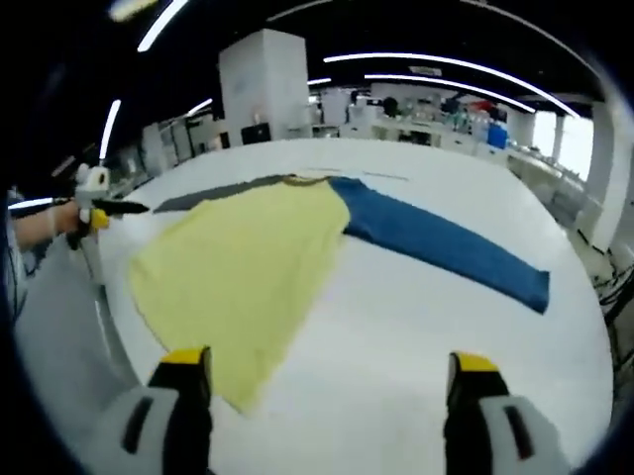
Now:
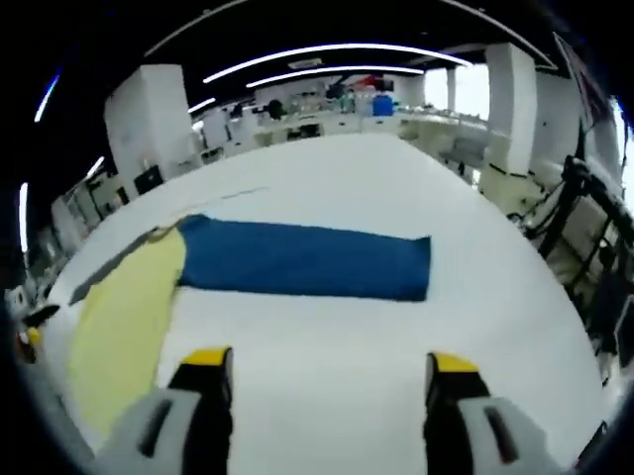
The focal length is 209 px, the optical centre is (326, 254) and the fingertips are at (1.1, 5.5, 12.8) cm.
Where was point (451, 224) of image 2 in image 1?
[561, 268]
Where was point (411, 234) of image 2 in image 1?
[535, 264]
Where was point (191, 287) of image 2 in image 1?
[358, 238]
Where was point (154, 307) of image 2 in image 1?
[301, 244]
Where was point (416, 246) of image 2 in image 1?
[539, 274]
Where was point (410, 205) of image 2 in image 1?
[533, 241]
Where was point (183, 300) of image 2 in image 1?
[347, 247]
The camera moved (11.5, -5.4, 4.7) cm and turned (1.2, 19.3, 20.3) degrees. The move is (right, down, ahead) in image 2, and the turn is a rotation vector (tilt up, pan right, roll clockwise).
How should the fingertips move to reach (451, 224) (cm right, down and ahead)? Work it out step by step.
In image 1: (561, 268)
Lens distortion: too large to triangulate
Depth ≈ 24.7 cm
Right of the camera ≈ 17.0 cm
Down from the camera ≈ -4.1 cm
From the fingertips = (right, down, depth) - fingertips = (17.0, -4.1, 24.7) - (1.1, 5.5, 12.8) = (15.9, -9.6, 11.9) cm
Is that point where the fingertips would close? no
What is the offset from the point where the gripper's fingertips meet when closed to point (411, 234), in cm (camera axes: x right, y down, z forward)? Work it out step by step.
In image 1: (535, 264)
Lens distortion: too large to triangulate
Depth ≈ 24.6 cm
Right of the camera ≈ 10.6 cm
Down from the camera ≈ -2.5 cm
From the fingertips = (right, down, depth) - fingertips = (10.6, -2.5, 24.6) - (1.1, 5.5, 12.8) = (9.5, -8.0, 11.8) cm
Is that point where the fingertips would close? no
